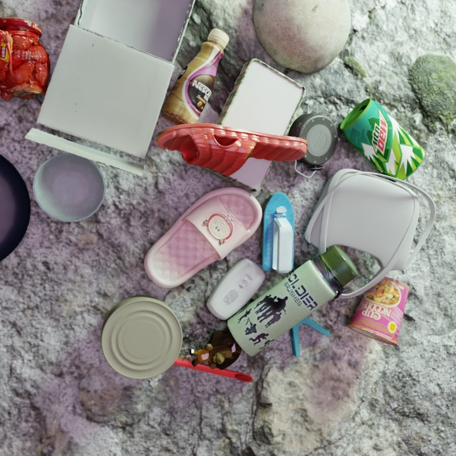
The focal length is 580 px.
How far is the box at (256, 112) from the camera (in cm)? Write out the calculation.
Opposite edges: (279, 71), (229, 178)
Real span ≈ 20.2 cm
Apparent span = √((279 − 229)² + (178 − 71)²) = 118 px
Depth = focal length × real span / apparent span = 580 × 20.2 / 118 = 99.3 cm
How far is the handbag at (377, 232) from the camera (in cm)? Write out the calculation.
Opposite edges: (318, 252), (423, 190)
Real span ≈ 21.4 cm
Apparent span = √((423 − 318)² + (252 − 190)²) = 122 px
Depth = focal length × real span / apparent span = 580 × 21.4 / 122 = 101.7 cm
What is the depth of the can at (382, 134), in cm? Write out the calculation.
Opposite edges: (351, 110), (414, 171)
Real span ≈ 15.8 cm
Apparent span = √((414 − 351)² + (171 − 110)²) = 88 px
Depth = focal length × real span / apparent span = 580 × 15.8 / 88 = 104.1 cm
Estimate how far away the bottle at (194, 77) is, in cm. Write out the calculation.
Opposite edges: (223, 30), (174, 124)
Real span ≈ 17.2 cm
Apparent span = √((223 − 174)² + (124 − 30)²) = 106 px
Depth = focal length × real span / apparent span = 580 × 17.2 / 106 = 94.1 cm
